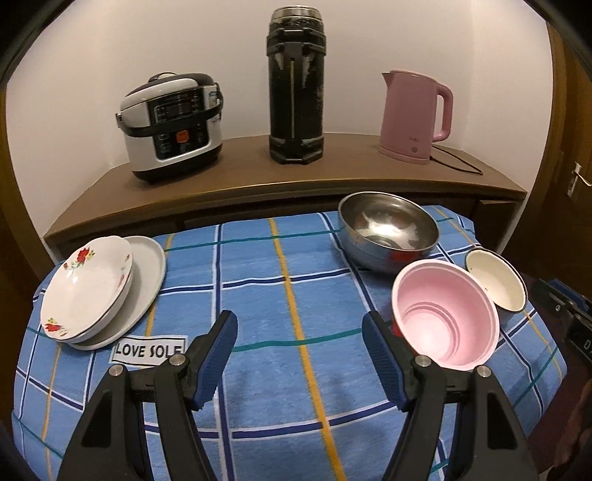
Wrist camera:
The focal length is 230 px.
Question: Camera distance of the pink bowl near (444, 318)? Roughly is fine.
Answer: 206 mm.

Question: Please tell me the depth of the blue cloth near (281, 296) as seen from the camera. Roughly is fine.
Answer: 237 mm.

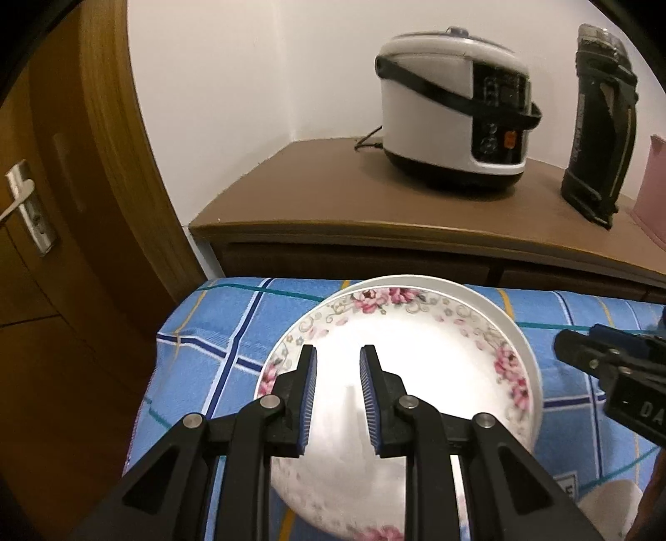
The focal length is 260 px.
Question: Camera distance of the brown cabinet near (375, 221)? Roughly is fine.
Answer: 240 mm.

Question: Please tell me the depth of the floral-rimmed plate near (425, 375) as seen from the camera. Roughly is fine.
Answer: 157 mm.

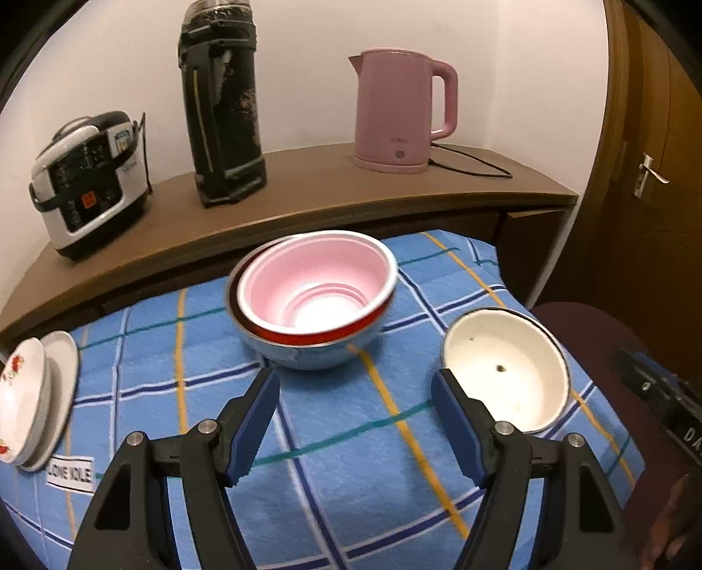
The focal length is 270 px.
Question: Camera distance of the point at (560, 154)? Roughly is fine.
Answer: 518 mm.

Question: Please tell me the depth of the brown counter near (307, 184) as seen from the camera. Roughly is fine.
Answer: 378 mm.

